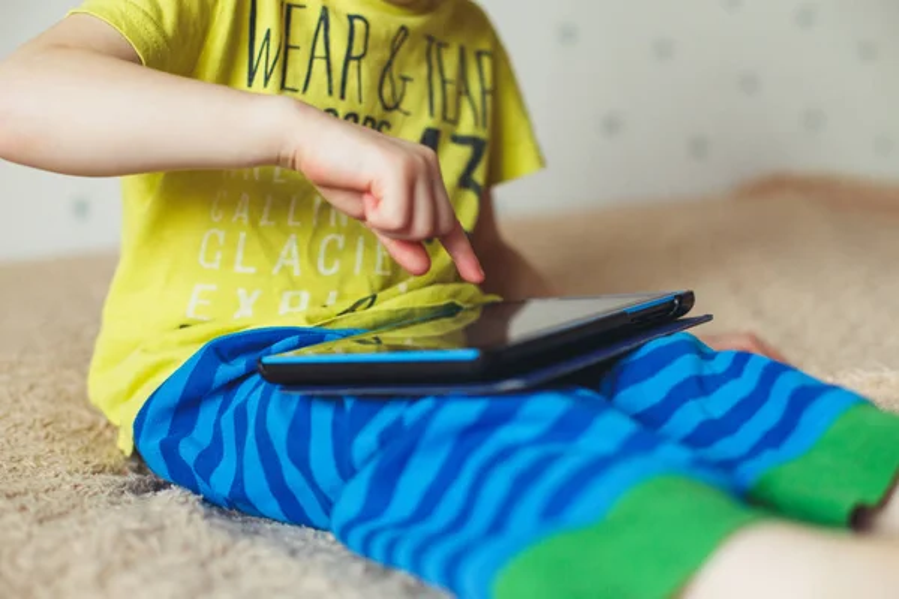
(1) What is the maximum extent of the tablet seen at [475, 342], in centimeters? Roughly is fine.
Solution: 19cm
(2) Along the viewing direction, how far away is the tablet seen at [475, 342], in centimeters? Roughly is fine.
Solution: 63cm
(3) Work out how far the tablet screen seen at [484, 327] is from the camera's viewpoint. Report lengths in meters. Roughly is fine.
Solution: 0.69m
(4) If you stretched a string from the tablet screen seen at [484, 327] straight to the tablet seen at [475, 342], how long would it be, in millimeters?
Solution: 58mm
